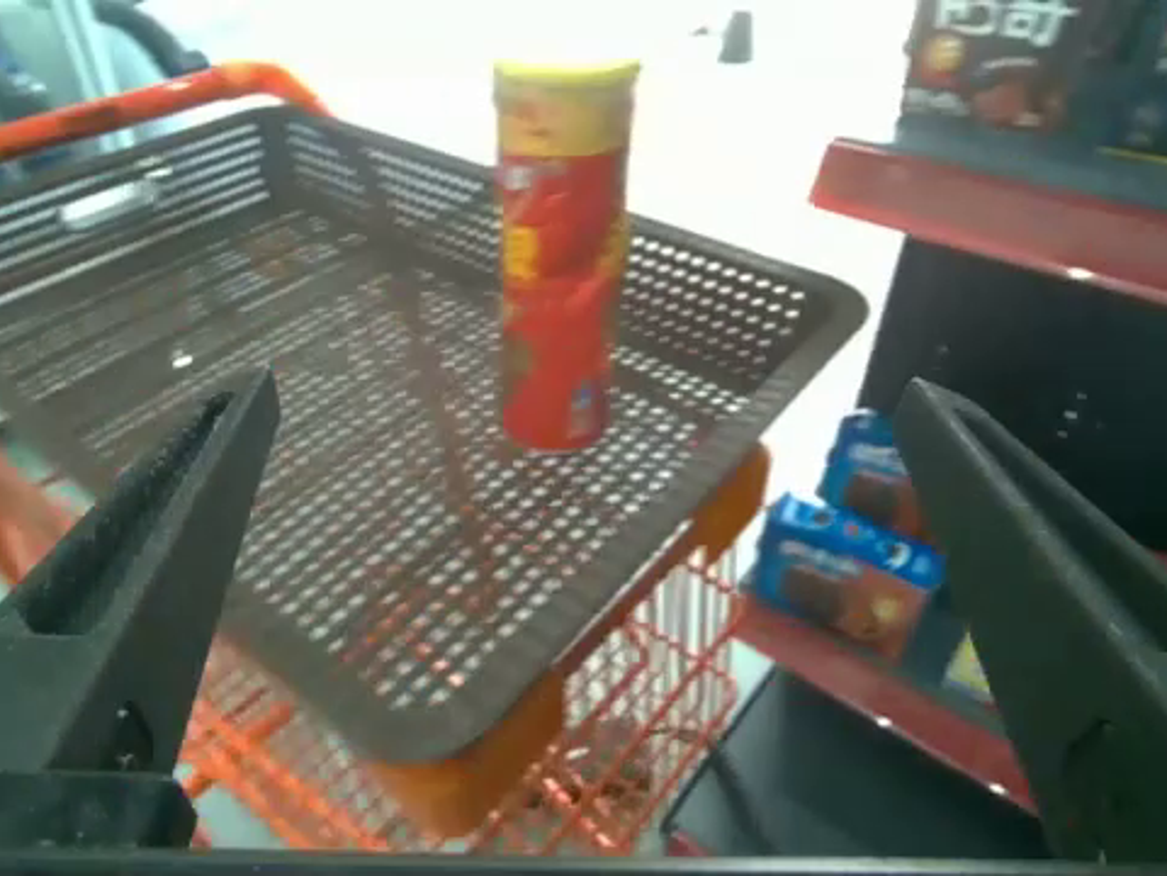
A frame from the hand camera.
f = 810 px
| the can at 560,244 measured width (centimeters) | 5.7 |
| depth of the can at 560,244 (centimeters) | 35.6 |
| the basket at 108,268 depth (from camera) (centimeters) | 58.8 |
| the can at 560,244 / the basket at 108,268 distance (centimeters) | 39.6 |
